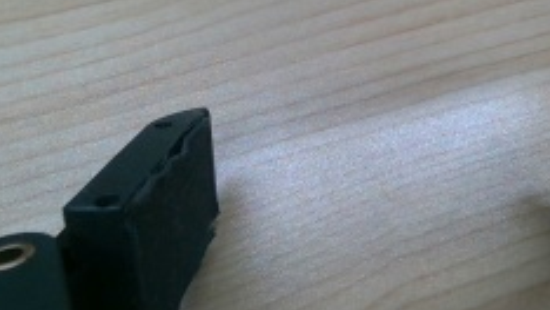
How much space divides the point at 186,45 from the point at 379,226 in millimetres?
65

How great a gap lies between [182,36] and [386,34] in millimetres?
51

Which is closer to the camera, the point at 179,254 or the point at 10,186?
the point at 179,254

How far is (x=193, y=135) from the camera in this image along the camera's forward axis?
0.271 ft

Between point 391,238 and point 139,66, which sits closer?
point 391,238

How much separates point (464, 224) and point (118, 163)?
68mm

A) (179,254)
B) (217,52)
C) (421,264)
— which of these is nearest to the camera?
(179,254)

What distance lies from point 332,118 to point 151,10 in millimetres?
57

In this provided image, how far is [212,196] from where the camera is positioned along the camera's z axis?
0.313ft

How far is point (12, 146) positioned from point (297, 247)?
6.8 centimetres

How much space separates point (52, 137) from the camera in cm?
12.1

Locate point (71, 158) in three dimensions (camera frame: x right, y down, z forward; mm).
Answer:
(-44, 0, 118)

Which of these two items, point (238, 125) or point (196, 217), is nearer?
point (196, 217)

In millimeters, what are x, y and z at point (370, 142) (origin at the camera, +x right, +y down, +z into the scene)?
(21, -3, 112)

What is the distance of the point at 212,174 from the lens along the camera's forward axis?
3.55 inches

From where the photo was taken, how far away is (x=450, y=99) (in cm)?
11.4

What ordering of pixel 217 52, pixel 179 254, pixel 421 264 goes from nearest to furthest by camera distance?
pixel 179 254 → pixel 421 264 → pixel 217 52

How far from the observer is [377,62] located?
121 mm

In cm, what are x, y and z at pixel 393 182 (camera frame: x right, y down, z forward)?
(2.5, 0.6, 10.8)

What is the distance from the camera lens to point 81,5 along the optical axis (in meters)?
0.137

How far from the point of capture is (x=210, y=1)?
134 millimetres

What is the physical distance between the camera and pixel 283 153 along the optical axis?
113mm

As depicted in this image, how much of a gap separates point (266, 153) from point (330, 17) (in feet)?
0.133
